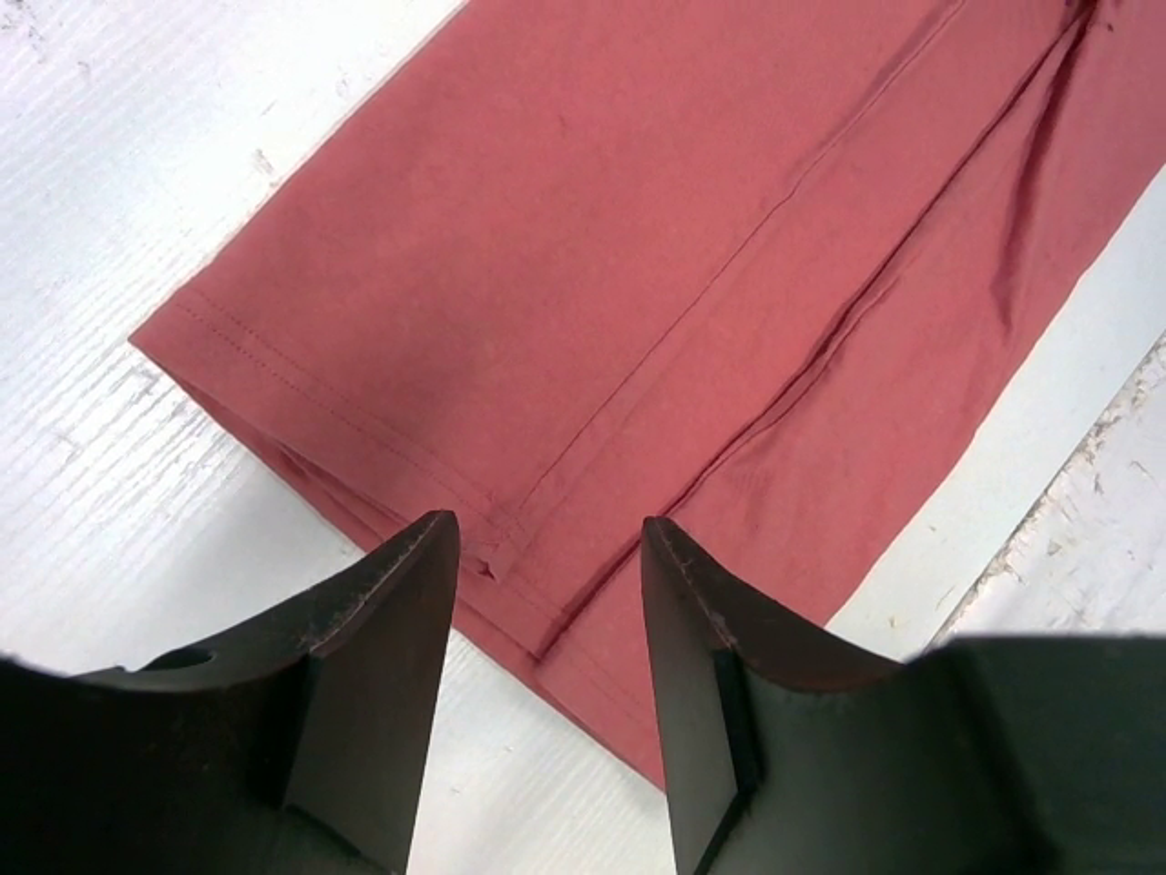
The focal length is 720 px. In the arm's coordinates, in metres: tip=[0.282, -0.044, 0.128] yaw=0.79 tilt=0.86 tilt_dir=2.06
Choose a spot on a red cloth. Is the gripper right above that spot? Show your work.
Red cloth: pixel (711, 263)
Going straight down, the gripper lands at: (458, 473)
Gap right in the picture ≈ 0.097 m
Gap up in the picture ≈ 0.079 m
Picture right, in the arm's axes = (cos(yaw), sin(yaw)) = (cos(0.79), sin(0.79)) = (0.704, 0.710)
Picture up, in the arm's axes = (-sin(yaw), cos(yaw)) = (-0.710, 0.704)
Move = gap right * picture right + gap up * picture up = 0.097 * (0.704, 0.710) + 0.079 * (-0.710, 0.704) = (0.012, 0.124) m
Target = tip + move = (0.282, -0.044) + (0.012, 0.124) = (0.294, 0.080) m
Length of the move = sqrt(0.012^2 + 0.124^2) = 0.125 m
Lined up (within 0.02 m)? 0.125 >= 0.02, so no
